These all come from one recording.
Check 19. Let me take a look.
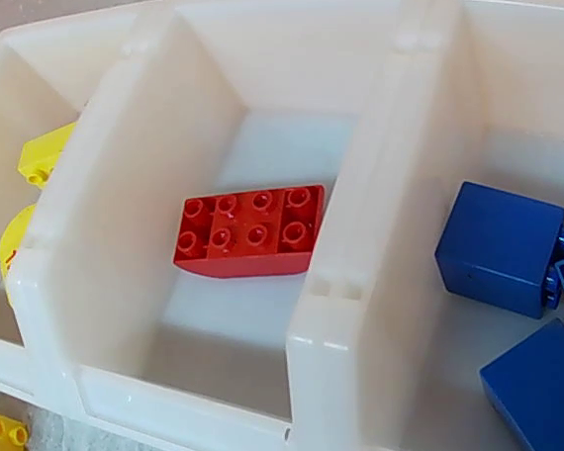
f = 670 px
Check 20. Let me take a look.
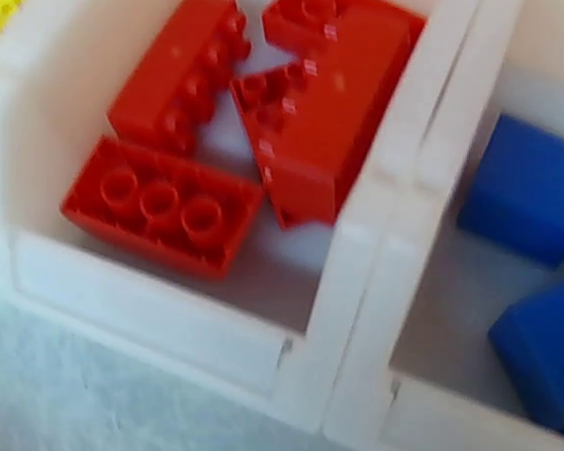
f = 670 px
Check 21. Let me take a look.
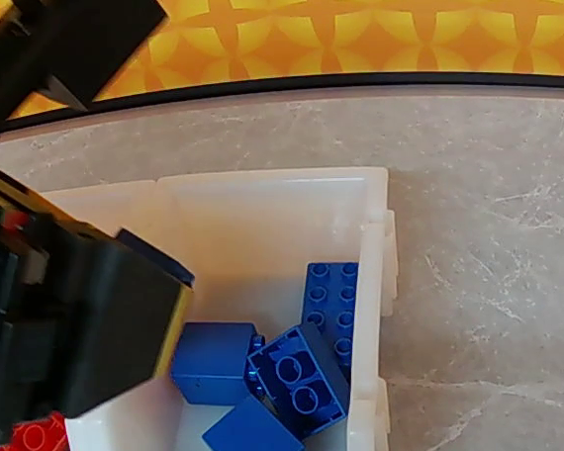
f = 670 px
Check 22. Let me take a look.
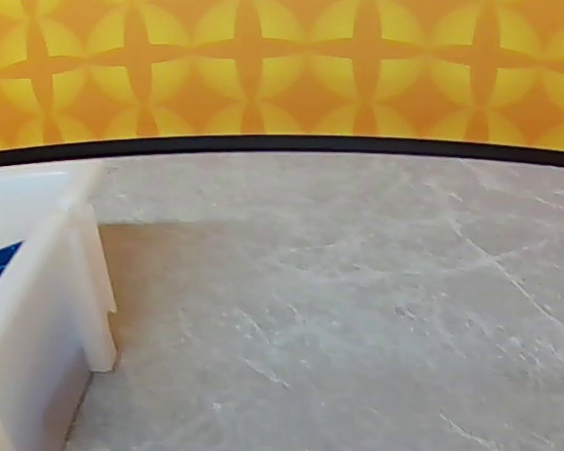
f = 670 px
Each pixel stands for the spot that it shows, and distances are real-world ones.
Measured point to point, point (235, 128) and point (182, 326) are 210 millimeters apart.
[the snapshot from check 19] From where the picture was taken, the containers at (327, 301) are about 180 millimeters away.
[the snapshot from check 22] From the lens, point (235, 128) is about 459 millimeters away.
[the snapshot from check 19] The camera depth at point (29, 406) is 305 millimeters.
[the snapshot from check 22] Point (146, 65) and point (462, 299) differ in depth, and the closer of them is point (462, 299).
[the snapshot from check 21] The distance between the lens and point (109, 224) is 364 millimeters.
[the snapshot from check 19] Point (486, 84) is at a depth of 248 millimeters.
